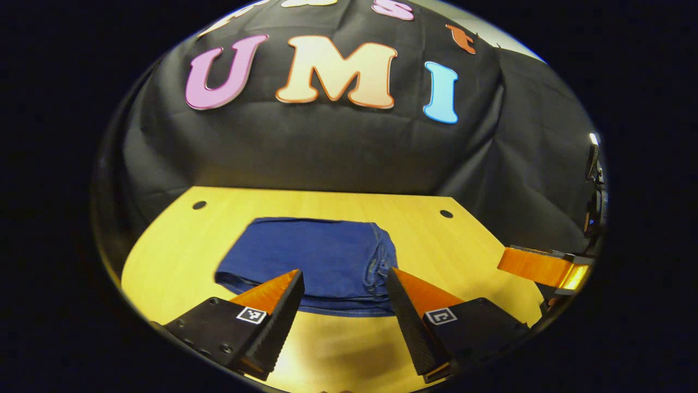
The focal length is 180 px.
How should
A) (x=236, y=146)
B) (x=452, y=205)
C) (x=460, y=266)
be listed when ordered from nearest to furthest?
(x=460, y=266) < (x=236, y=146) < (x=452, y=205)

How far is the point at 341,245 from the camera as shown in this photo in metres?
0.33

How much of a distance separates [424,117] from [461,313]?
546mm

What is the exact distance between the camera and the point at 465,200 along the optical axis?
627 millimetres

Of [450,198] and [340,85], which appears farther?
[450,198]

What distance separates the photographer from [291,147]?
46.9 cm

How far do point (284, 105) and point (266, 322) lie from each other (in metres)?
0.51

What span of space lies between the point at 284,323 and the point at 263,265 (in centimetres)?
22.0

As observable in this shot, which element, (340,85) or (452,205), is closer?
(340,85)

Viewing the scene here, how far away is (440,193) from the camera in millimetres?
630

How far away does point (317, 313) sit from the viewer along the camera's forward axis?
204 millimetres

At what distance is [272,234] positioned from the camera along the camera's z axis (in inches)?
13.31

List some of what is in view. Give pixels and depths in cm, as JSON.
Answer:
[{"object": "jeans", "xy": [322, 257], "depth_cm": 29.7}, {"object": "desk", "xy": [480, 257], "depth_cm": 33.3}]

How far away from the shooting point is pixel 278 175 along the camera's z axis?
52.2 centimetres

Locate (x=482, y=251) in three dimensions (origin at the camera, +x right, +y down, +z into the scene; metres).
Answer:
(0.362, 0.156, 0.351)

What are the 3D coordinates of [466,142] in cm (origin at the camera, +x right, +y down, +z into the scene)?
(42.9, -23.8, 49.7)

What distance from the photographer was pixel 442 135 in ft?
1.56

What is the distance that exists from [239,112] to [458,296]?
732 mm
